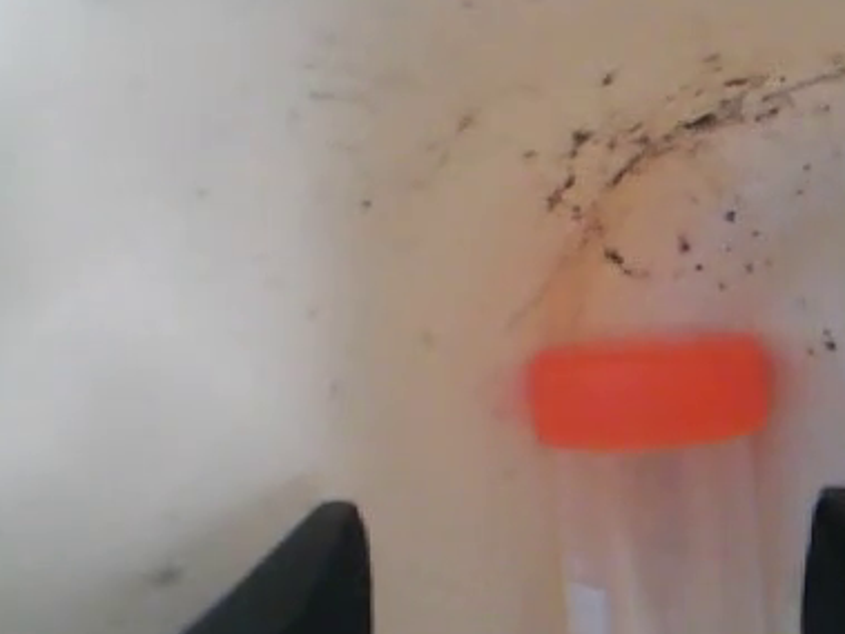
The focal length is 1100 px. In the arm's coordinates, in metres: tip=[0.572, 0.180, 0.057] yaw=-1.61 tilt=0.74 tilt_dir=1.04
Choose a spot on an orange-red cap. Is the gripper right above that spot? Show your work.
Orange-red cap: at (654, 396)
Spot straight below the gripper: (785, 496)
Error right in the image: about -0.013 m
Error up in the image: about 0.015 m
Image right, in the arm's axes = (cos(yaw), sin(yaw)) = (cos(-1.61), sin(-1.61)) = (-0.039, -0.999)
Image up, in the arm's axes = (-sin(yaw), cos(yaw)) = (0.999, -0.039)
Move = error right * image right + error up * image up = -0.013 * (-0.039, -0.999) + 0.015 * (0.999, -0.039) = (0.015, 0.012) m
New position = tip + move = (0.572, 0.180) + (0.015, 0.012) = (0.587, 0.192) m
Distance to move = sqrt(0.015^2 + 0.012^2) = 0.019 m
Lined up (within 0.02 m)? 0.019 < 0.02, so yes
